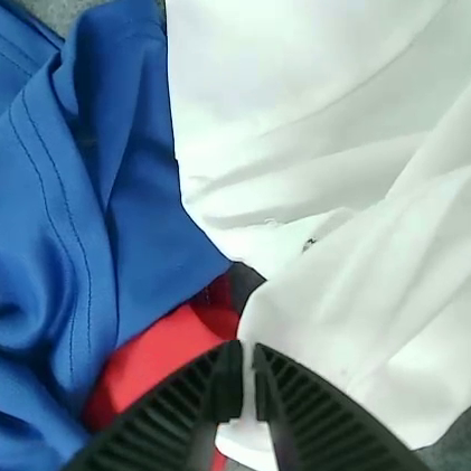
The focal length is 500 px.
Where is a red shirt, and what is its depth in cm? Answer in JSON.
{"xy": [147, 359], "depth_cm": 19.3}
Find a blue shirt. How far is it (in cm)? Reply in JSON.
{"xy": [29, 225], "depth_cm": 18.2}
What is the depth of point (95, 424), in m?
0.20
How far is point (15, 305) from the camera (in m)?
0.20
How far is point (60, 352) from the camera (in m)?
0.19
